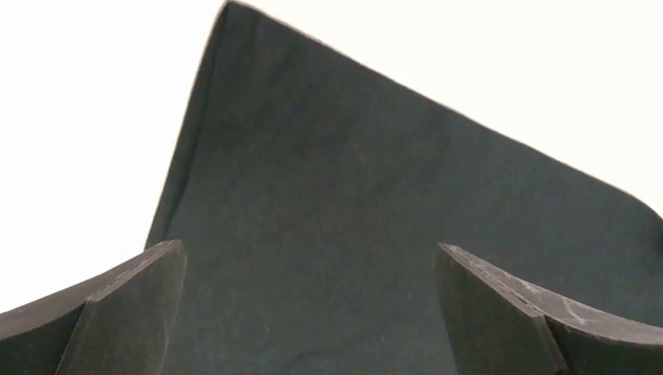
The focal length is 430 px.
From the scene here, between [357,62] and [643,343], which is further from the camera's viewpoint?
[357,62]

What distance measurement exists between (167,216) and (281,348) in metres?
0.108

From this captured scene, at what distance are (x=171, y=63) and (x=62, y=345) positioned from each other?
142mm

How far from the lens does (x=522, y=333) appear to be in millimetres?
88

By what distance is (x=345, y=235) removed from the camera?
246mm

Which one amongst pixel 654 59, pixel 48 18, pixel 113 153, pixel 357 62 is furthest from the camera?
pixel 654 59

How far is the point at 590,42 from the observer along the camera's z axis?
0.264 m

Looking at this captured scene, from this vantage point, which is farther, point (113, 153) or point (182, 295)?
point (182, 295)

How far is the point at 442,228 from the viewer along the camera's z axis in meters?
0.269

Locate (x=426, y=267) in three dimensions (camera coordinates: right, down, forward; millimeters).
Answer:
(60, 51, 275)

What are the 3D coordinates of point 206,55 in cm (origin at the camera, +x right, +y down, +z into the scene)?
(-5.6, -5.9, 19.2)

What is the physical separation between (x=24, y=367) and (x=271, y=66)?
0.536 ft

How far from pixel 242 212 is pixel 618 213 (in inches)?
10.92

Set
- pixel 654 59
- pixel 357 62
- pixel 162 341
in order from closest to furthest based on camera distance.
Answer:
pixel 162 341, pixel 357 62, pixel 654 59

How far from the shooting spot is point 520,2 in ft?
0.784

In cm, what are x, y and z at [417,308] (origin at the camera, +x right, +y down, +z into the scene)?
(5.6, 8.0, 28.3)

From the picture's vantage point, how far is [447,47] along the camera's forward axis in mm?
232

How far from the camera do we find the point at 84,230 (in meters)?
0.196

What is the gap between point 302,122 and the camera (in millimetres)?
217

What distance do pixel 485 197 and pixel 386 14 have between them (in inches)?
5.08

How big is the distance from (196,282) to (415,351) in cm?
16.1

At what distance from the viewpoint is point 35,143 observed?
17.8cm

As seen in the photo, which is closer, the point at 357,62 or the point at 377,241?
the point at 357,62
